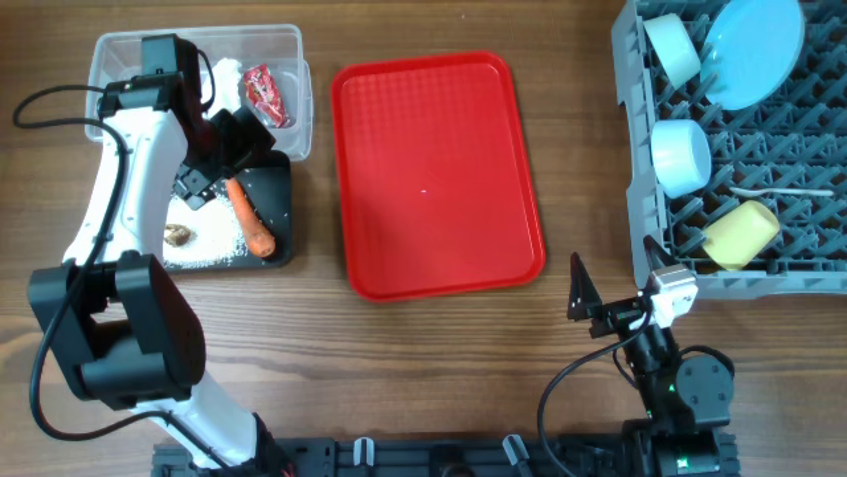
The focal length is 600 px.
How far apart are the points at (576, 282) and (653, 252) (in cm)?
10.7
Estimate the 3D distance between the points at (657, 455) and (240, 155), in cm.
59.1
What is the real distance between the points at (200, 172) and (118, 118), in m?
0.20
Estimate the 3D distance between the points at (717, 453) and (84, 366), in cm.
60.8
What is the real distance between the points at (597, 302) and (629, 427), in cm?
16.5
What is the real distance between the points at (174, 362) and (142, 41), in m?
0.37
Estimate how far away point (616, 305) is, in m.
0.68
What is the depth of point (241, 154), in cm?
75.4
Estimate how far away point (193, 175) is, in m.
0.76
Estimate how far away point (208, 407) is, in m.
0.58
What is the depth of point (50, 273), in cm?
44.3
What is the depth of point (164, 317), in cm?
45.1
